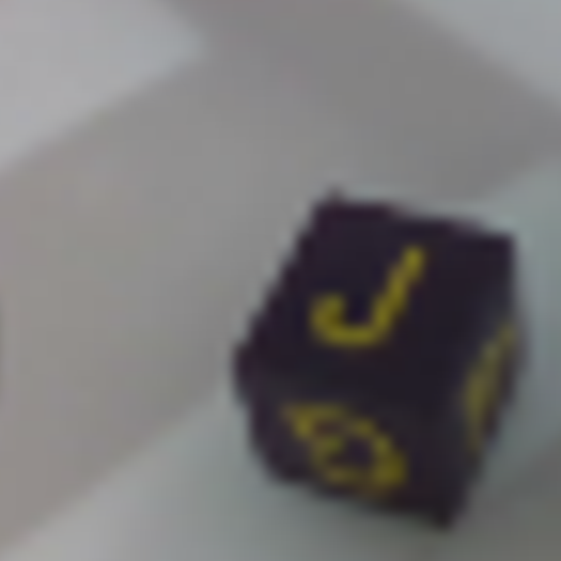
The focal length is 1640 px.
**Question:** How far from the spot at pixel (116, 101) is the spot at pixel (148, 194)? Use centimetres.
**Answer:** 2.9 centimetres

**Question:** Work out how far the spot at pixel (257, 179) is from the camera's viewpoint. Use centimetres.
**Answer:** 31.7 centimetres

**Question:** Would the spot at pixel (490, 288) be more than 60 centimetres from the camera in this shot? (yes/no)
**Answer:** no

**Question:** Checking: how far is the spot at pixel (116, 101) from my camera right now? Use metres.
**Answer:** 0.339 metres

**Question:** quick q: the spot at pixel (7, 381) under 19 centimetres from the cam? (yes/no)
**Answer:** no

